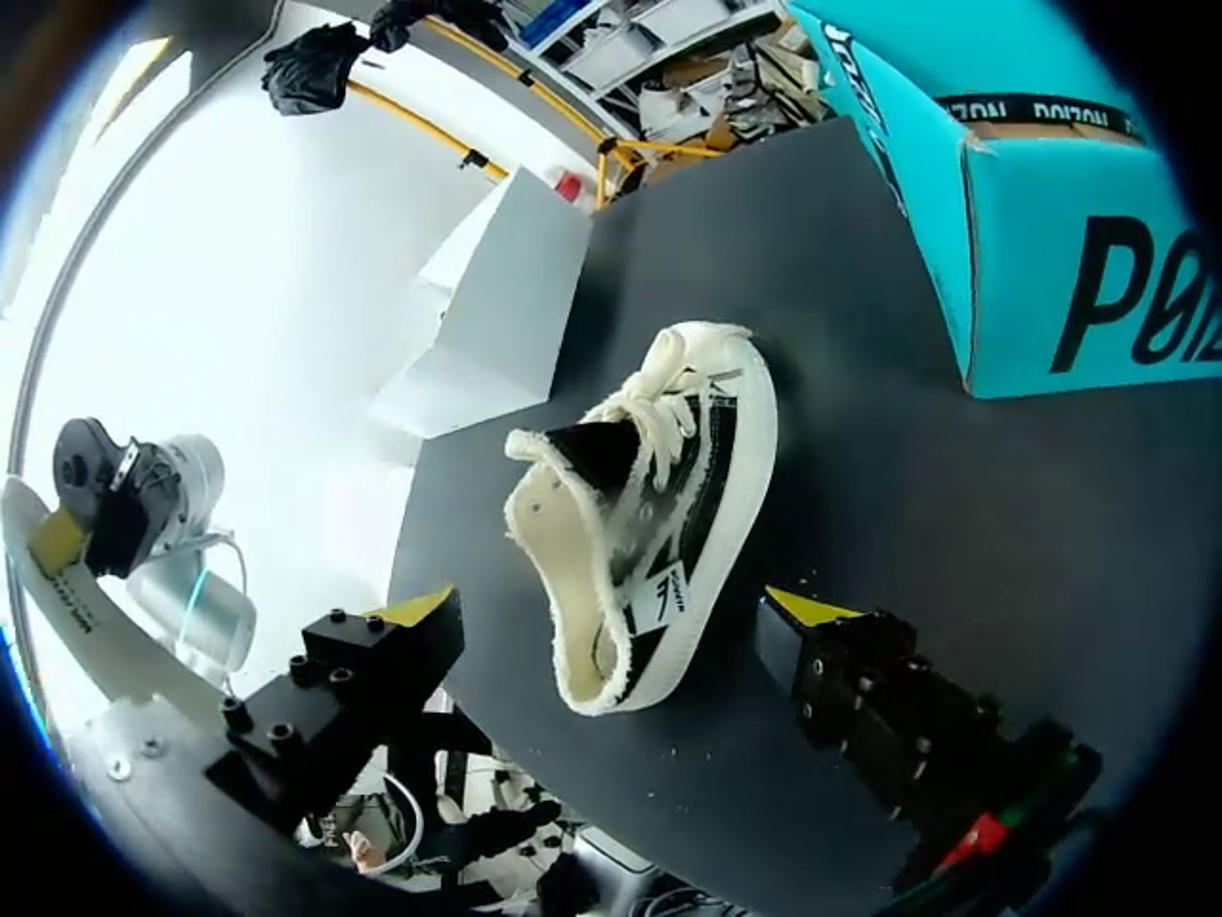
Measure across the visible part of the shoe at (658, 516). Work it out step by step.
Real size ≈ 14.5 cm
Edges: (529, 558), (768, 482)
Apparent size = √((768 − 529)² + (558 − 482)²) = 251 px
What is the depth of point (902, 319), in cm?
18.9
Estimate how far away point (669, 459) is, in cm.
19.5
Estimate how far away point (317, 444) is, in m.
1.21
